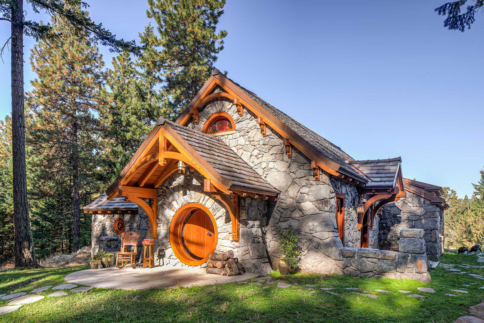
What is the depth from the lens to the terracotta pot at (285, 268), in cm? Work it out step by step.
Edge pixels: (281, 259), (281, 274)
Real size parallel to the image plane ≈ 38.7 cm
Size in the image = 274 - 259 = 15 px
Focal length ≈ 300 px
Depth = focal length × real size / size in the image = 300 × 38.7 / 15 = 774.0 cm
